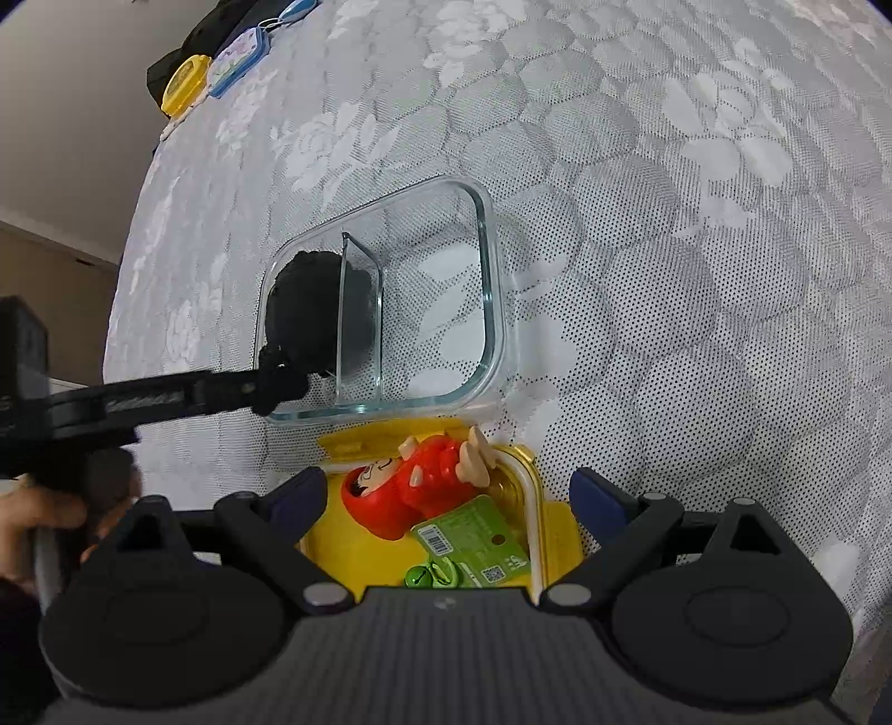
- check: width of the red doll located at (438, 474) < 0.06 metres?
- Yes
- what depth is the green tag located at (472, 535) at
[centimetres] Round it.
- 21 centimetres
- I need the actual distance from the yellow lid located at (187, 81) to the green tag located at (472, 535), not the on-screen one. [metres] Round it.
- 0.99 metres
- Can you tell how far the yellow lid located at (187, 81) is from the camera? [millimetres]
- 586 millimetres
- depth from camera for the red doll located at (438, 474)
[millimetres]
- 206 millimetres
